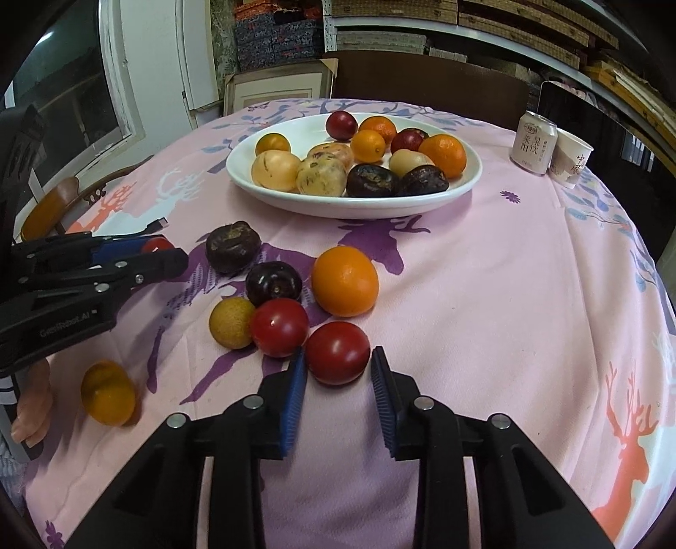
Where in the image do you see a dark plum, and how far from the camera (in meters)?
(273, 284), 0.134 meters

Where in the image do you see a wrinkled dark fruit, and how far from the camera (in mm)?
(233,246), 158 mm

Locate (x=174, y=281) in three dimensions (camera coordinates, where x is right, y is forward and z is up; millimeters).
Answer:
(-125, 168, 6)

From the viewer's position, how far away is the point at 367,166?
19.4 cm

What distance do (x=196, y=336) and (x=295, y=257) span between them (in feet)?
0.28

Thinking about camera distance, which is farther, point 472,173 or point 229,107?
point 229,107

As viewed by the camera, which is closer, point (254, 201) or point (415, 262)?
point (415, 262)

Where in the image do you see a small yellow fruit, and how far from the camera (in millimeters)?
[233, 322], 122 millimeters

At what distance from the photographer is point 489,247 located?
7.05 inches

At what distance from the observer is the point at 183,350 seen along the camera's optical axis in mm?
134

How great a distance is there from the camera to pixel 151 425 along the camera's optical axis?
10.3 centimetres

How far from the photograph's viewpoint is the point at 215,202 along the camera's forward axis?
0.755 feet

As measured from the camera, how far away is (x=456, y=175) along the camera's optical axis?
212 mm

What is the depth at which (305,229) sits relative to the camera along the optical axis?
19.3cm

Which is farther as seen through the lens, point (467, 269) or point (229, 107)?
point (229, 107)

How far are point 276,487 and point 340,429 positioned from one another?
4.2cm

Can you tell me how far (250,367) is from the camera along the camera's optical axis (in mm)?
129

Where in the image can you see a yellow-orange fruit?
(108,393)

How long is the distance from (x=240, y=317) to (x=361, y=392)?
7.1 centimetres

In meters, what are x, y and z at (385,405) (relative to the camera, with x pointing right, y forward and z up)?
(0.016, 0.085, -0.041)

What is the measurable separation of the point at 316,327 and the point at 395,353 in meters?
0.04

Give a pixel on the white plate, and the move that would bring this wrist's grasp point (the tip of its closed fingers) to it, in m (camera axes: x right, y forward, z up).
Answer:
[334, 205], offset (-0.005, 0.027, 0.088)
